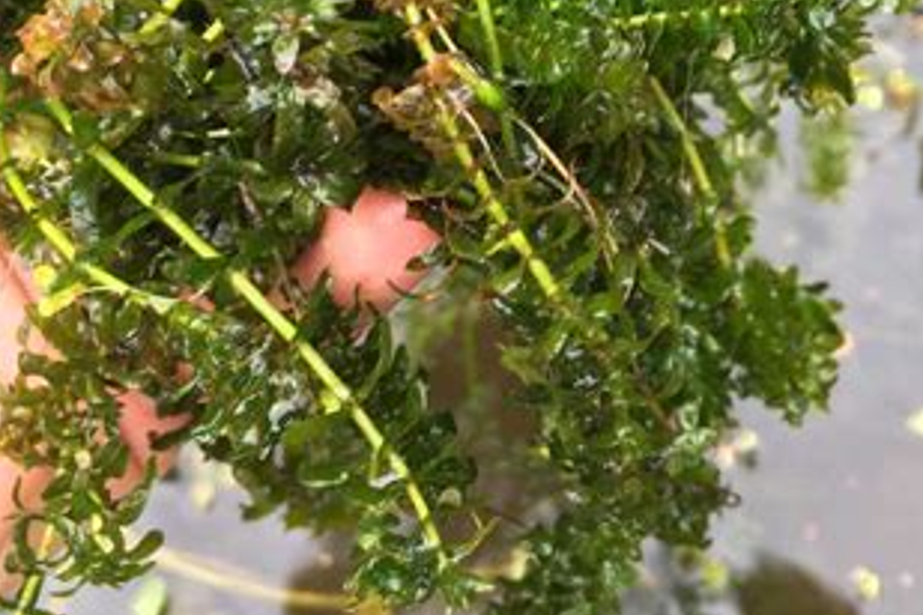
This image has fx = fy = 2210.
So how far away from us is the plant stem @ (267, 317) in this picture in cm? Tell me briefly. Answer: Approximately 30.1 cm.
